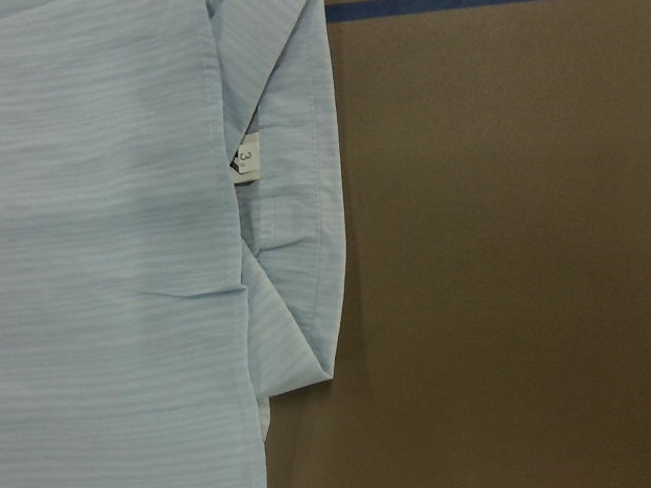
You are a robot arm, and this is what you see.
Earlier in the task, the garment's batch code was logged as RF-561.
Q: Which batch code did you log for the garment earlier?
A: The batch code logged was RF-561.
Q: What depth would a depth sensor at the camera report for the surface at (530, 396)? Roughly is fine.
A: 22 cm
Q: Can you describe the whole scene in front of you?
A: A pale blue garment with fine stripes covers the left side of the view, with its collar pointing right and a small whitish tag visible inside it. The right side is bare brown surface, with a dark blue strip along the top edge.
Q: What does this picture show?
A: A light blue, finely striped shirt-like garment with a collar lies on a plain brown surface.
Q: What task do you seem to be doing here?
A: It looks like a garment-handling task, perhaps folding or inspecting a shirt, though the photo alone doesn't confirm it.
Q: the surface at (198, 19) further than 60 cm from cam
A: no
